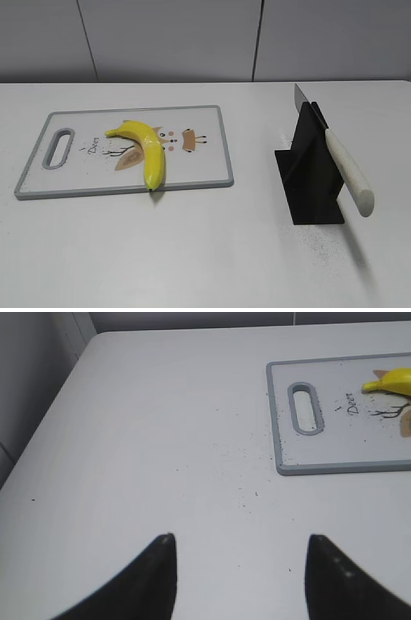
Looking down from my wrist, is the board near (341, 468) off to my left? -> No.
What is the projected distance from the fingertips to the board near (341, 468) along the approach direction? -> About 11.7 inches.
